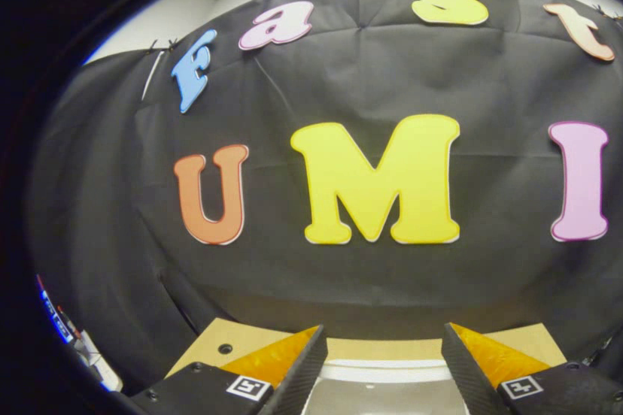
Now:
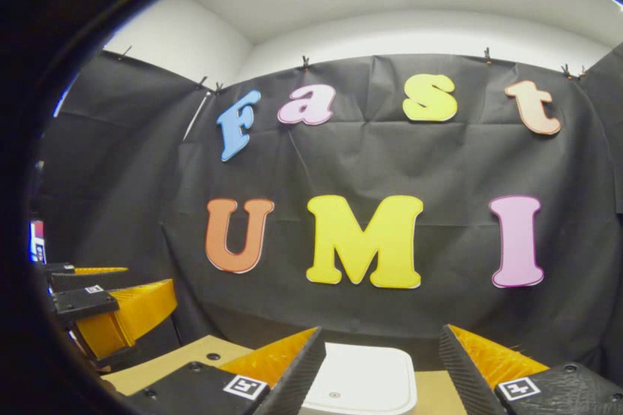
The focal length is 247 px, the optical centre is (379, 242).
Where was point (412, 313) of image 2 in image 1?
[450, 275]
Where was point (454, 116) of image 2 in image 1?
[485, 22]
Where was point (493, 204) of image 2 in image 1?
[553, 130]
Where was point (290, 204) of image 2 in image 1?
[268, 144]
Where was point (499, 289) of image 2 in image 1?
[558, 243]
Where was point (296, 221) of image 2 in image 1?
[279, 165]
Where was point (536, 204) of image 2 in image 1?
[603, 136]
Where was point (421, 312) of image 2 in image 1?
[461, 274]
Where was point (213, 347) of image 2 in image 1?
[226, 333]
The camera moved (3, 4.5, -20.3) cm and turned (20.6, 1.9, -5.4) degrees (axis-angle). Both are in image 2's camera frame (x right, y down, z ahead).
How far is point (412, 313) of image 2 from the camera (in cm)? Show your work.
In image 1: (450, 275)
Lens distortion: too large to triangulate
Depth by eye: about 65.2 cm
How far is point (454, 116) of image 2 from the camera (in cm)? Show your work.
In image 1: (485, 22)
Lens distortion: too large to triangulate
Depth by eye: about 68.4 cm
